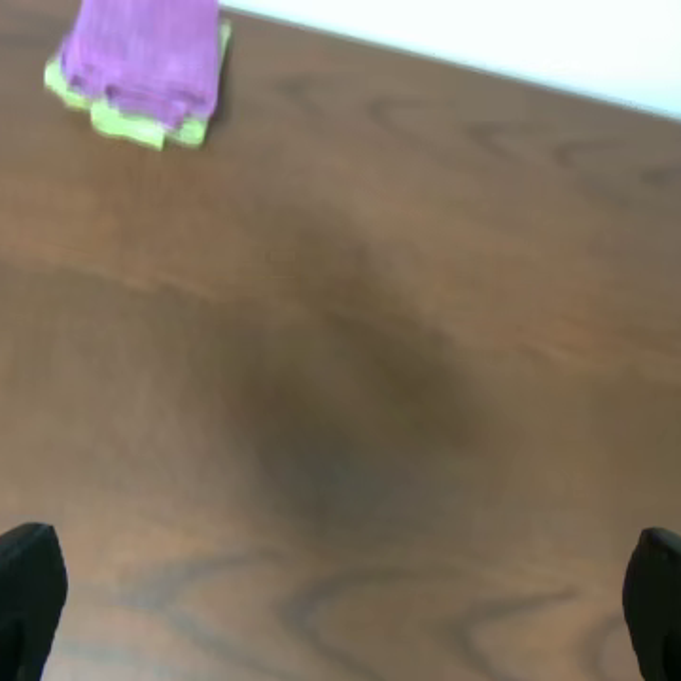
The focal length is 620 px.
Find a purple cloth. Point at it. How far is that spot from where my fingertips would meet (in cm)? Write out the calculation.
Where the fingertips would meet: at (334, 559), depth ≈ 9.5 cm
Purple cloth: at (139, 48), depth ≈ 50.1 cm
Forward = object depth - fingertip depth = 50.1 - 9.5 = 40.6 cm
Right of the fingertips ≈ -16.4 cm
Down from the fingertips ≈ -27.5 cm
Total distance = sqrt(forward^2 + right^2 + down^2) = sqrt(40.6^2 + (-16.4)^2 + (-27.5)^2) = 51.7 cm
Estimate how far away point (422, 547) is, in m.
0.431
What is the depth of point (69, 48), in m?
0.490
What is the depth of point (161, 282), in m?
0.485
